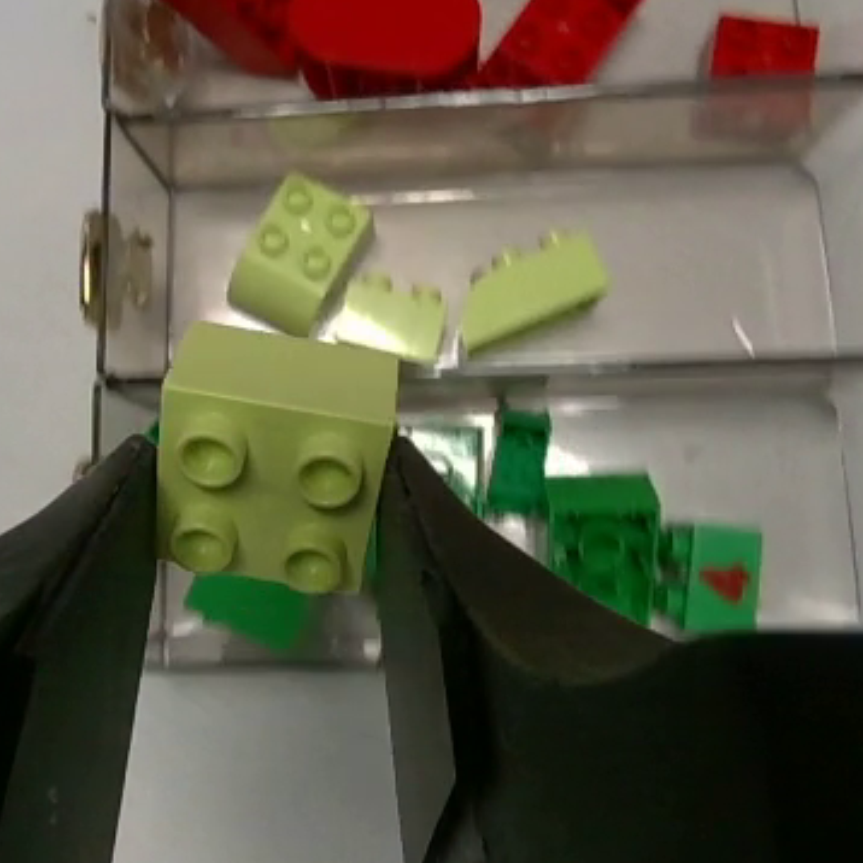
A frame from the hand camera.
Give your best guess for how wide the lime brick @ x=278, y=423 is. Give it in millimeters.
31 mm
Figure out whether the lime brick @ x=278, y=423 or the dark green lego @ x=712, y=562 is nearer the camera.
the lime brick
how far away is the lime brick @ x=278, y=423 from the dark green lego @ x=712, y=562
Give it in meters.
0.189 m
